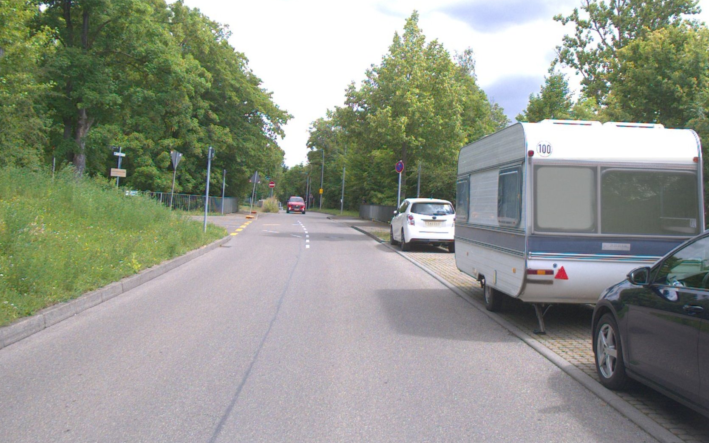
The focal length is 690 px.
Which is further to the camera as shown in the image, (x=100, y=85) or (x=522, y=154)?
(x=100, y=85)

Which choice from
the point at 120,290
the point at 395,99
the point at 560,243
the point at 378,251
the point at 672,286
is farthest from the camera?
the point at 395,99

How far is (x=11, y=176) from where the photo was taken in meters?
15.9

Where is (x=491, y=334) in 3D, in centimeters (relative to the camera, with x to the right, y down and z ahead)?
(166, 130, 828)

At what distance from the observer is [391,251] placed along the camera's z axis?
21554 millimetres

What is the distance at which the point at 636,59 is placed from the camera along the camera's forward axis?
48.3 feet

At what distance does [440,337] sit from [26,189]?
13.3m

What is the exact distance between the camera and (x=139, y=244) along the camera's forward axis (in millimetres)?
14733

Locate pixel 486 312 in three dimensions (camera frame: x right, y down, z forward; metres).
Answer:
(1.91, 1.26, 9.90)

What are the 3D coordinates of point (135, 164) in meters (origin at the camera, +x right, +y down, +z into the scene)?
(-12.81, -3.21, 40.71)

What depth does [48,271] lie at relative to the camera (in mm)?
8710

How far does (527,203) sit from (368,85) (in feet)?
68.3

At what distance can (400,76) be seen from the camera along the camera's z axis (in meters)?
27.8

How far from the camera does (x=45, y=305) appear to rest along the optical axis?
8.35 m

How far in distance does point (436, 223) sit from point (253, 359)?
1482cm

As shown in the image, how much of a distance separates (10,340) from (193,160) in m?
38.8

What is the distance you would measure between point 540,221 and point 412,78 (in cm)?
1955

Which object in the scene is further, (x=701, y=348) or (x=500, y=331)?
(x=500, y=331)

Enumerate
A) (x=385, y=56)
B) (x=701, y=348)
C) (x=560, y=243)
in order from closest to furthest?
(x=701, y=348)
(x=560, y=243)
(x=385, y=56)

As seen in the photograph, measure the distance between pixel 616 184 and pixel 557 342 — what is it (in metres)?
1.89

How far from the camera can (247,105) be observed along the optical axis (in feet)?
183

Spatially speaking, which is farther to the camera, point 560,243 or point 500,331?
point 500,331

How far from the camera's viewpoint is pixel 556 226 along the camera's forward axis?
25.4 feet
